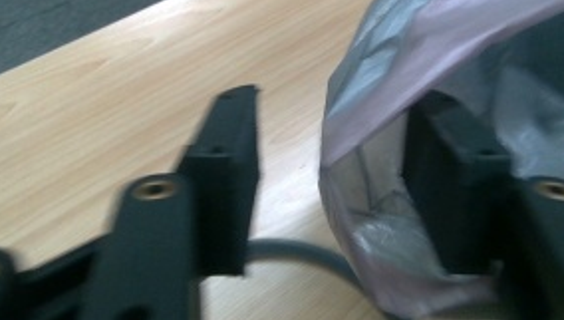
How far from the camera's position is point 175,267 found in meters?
0.062

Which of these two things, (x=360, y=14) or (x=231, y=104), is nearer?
(x=231, y=104)

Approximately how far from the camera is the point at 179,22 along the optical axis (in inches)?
18.41

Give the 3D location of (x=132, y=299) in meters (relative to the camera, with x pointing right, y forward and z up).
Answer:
(-0.019, 0.057, -0.018)

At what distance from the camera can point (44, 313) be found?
0.069m

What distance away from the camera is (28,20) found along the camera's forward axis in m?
1.220

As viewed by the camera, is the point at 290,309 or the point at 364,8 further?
the point at 364,8

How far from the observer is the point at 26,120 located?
0.411 m

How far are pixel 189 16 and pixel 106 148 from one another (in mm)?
172

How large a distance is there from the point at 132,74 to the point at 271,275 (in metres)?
0.241

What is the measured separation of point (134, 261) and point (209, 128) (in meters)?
0.037

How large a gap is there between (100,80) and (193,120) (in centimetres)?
10.3

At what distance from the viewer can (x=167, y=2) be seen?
478 mm

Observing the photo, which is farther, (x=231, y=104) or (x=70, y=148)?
(x=70, y=148)

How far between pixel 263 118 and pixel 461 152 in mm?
355

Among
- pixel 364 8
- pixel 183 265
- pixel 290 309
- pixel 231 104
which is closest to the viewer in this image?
pixel 183 265

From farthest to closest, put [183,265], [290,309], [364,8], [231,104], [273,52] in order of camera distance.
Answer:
[364,8]
[273,52]
[290,309]
[231,104]
[183,265]

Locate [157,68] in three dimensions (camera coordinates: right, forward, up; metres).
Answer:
(-0.126, 0.442, 0.094)

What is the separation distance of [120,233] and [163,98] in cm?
37.8

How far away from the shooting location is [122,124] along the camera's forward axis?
1.361ft

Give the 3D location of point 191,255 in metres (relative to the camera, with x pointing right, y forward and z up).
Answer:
(-0.013, 0.066, -0.014)

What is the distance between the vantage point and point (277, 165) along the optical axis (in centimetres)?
40.6

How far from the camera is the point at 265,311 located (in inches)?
13.97
